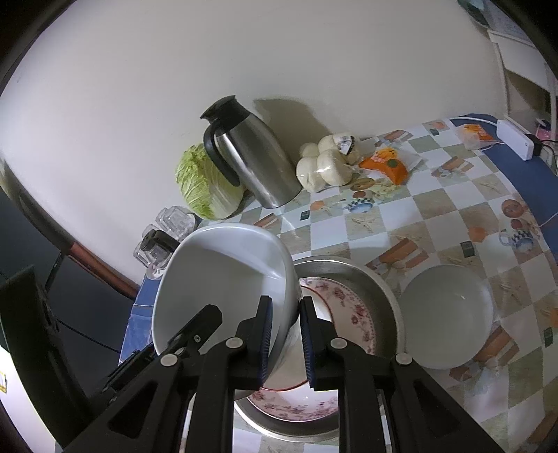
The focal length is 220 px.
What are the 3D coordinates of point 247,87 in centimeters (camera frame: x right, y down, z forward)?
(-8.4, -38.1, 40.8)

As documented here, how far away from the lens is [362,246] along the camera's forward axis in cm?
32.7

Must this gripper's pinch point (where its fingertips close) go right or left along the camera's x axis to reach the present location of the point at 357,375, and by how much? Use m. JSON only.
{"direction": "right", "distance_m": 0.024}

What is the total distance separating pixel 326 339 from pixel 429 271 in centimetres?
18.9

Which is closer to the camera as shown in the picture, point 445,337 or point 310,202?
point 445,337

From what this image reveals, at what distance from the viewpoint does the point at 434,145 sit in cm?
35.7

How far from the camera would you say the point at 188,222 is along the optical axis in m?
0.692

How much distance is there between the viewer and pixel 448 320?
196 mm

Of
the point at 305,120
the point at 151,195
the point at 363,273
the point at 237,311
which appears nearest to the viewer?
the point at 237,311

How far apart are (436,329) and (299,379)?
0.179 metres

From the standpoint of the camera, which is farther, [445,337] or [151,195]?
[151,195]

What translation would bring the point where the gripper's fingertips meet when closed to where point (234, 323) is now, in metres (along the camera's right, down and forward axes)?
(-0.042, 0.030, 0.043)

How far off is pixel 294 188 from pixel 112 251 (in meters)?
1.246

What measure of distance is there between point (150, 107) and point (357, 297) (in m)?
0.679

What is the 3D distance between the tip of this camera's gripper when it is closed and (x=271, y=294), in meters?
0.042

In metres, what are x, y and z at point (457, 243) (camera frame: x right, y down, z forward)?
(0.256, -0.004, 0.237)

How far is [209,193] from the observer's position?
502 mm

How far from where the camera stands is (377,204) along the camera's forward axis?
1.175 feet

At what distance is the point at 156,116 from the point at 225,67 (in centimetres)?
25.3

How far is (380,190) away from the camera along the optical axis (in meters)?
0.371

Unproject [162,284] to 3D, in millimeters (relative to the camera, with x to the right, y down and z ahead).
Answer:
(-92, 30, 144)

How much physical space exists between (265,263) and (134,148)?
0.691 meters

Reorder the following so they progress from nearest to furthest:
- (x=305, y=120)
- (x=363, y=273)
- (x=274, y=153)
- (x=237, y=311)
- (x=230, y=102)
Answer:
(x=237, y=311) < (x=363, y=273) < (x=230, y=102) < (x=274, y=153) < (x=305, y=120)

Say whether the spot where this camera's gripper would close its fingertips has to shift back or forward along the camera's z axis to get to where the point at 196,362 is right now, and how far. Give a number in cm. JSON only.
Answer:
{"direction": "back", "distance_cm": 5.9}

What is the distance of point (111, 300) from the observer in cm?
114.1

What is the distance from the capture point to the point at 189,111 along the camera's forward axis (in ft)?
1.491

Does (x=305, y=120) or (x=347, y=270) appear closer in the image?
(x=347, y=270)
